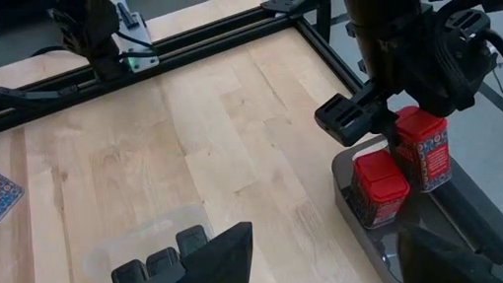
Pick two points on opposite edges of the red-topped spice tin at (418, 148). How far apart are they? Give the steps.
Physical span ≈ 5.2 cm
Opposite edges: (397, 151), (448, 146)
Span in the image = √((448 − 397)² + (151 − 146)²) = 51 px
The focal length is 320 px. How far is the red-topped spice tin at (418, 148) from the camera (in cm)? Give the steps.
Depth = focal length × physical span ÷ span in the image = 320 × 5.2 ÷ 51 = 32.6 cm
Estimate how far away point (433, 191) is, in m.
0.442
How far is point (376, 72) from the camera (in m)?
0.292
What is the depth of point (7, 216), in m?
0.465
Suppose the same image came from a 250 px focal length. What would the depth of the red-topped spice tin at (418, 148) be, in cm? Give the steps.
Depth = focal length × physical span ÷ span in the image = 250 × 5.2 ÷ 51 = 25.5 cm
